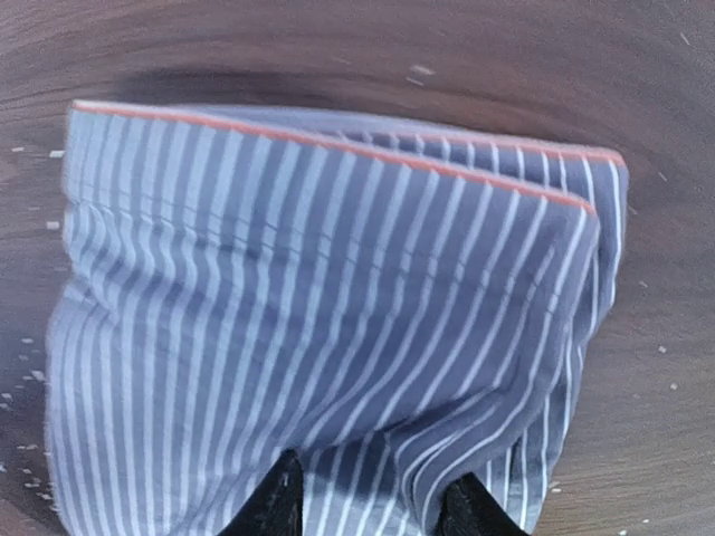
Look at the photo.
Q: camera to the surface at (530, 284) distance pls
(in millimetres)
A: Measured from the camera, the surface at (530, 284) is 92 millimetres away.
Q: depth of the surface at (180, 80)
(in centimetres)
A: In camera coordinates, the surface at (180, 80) has a depth of 9.6 centimetres.
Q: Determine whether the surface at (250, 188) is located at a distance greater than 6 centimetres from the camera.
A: Yes.
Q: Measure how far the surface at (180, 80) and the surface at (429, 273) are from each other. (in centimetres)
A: The distance of the surface at (180, 80) from the surface at (429, 273) is about 9.2 centimetres.
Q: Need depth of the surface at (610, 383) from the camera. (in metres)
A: The surface at (610, 383) is at a depth of 0.099 metres.
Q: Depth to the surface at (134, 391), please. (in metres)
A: The camera sees the surface at (134, 391) at a depth of 0.102 metres.
